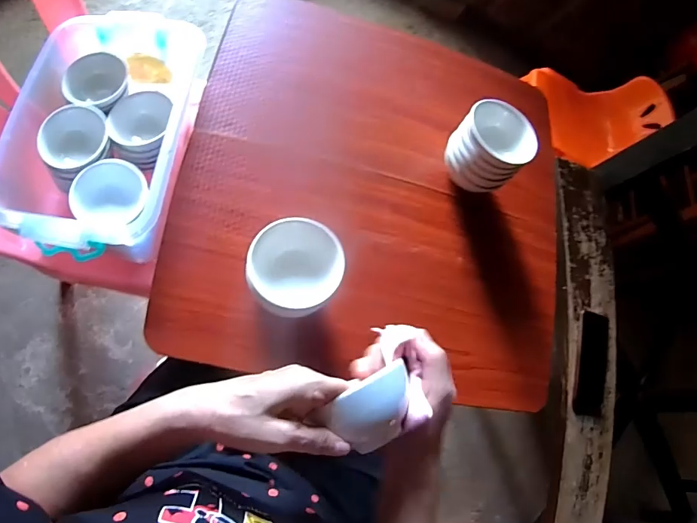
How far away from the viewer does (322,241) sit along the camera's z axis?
0.528 meters

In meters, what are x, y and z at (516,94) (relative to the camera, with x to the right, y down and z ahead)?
(0.297, -0.293, 0.738)

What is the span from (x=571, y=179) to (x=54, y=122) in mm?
878

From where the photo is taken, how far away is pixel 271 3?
2.167ft

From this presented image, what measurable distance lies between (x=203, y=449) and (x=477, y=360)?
0.387 m

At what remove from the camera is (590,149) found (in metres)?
1.210

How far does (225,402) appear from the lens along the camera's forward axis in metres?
0.306

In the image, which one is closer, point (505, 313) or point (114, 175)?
point (114, 175)

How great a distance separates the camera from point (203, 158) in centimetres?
57.5

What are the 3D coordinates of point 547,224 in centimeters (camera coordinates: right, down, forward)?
(33.3, -6.6, 72.5)

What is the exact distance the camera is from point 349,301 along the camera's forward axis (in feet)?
1.942

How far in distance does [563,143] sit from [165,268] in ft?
3.655

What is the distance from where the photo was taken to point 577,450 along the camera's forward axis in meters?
0.679

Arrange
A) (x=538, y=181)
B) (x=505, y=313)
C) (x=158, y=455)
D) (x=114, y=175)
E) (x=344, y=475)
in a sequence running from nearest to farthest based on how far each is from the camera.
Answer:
(x=158, y=455) < (x=114, y=175) < (x=344, y=475) < (x=505, y=313) < (x=538, y=181)

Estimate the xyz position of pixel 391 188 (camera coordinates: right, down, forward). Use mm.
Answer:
(60, -102, 645)

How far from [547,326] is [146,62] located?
741 mm

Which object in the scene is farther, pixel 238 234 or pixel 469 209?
pixel 469 209

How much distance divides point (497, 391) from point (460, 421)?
2.322 ft

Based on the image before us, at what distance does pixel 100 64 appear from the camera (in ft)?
1.888

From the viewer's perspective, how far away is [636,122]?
3.762 ft

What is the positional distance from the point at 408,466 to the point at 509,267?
403 millimetres

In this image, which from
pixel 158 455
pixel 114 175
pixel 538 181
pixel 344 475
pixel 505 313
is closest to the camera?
pixel 158 455
